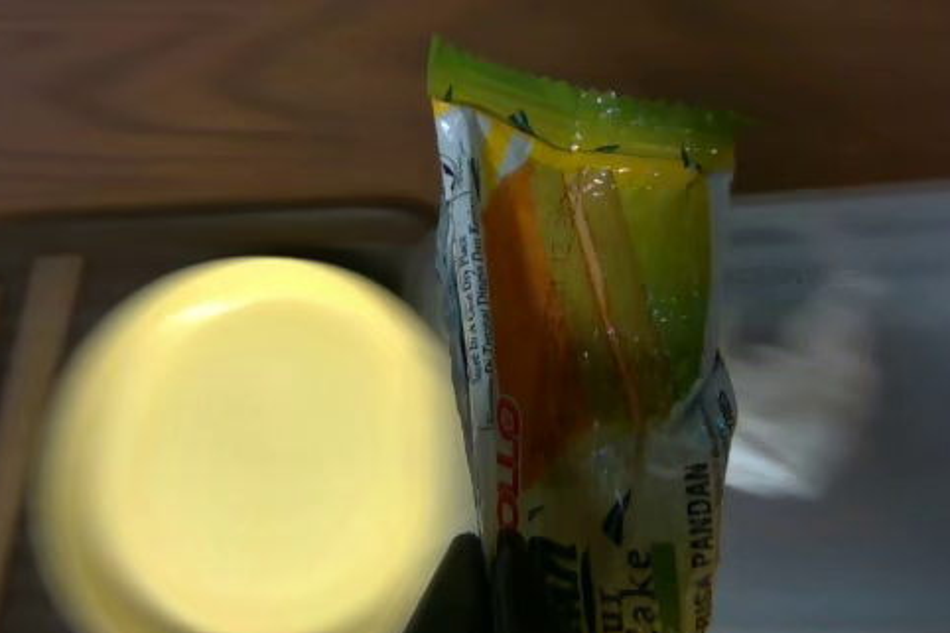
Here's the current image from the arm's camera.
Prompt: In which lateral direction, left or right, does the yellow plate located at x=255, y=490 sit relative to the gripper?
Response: left

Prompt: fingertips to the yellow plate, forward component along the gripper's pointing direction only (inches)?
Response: around 6.3 inches

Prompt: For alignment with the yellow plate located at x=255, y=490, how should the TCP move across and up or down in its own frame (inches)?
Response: left by 3.9 inches / down by 4.0 inches

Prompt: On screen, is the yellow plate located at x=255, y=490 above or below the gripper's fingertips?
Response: above

